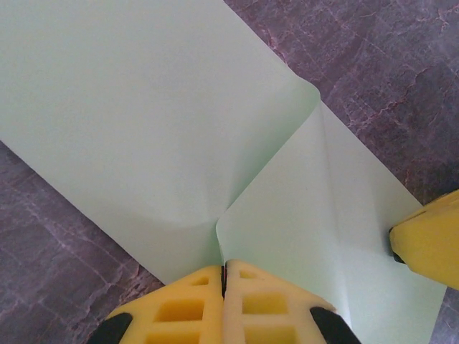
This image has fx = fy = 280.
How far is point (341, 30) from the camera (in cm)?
13.2
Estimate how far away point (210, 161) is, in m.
0.101
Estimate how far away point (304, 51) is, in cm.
12.3
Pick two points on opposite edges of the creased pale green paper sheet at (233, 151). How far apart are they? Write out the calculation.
Physical size ≈ 9.4 cm
Endpoints: (138, 259), (299, 78)
Apparent size = sqrt((299 - 138)^2 + (259 - 78)^2) = 242 px
